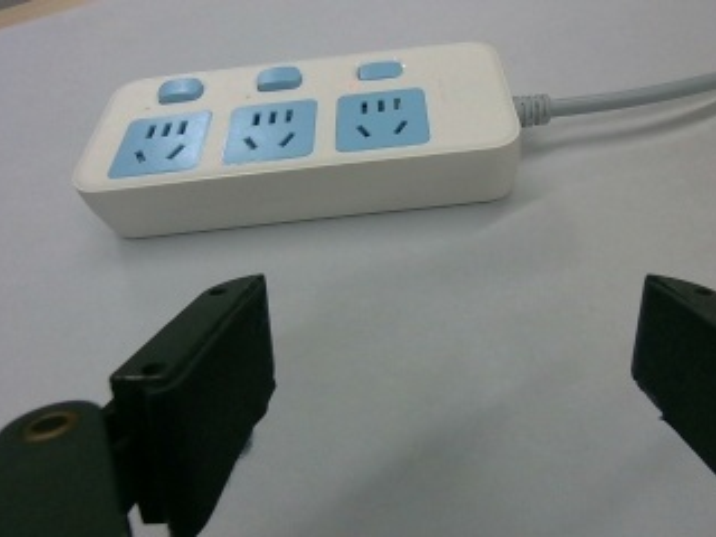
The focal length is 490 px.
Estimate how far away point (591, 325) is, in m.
0.161
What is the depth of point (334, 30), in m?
0.282
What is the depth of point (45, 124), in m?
0.249
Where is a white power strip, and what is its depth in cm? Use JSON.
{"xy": [365, 133], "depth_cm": 18.0}
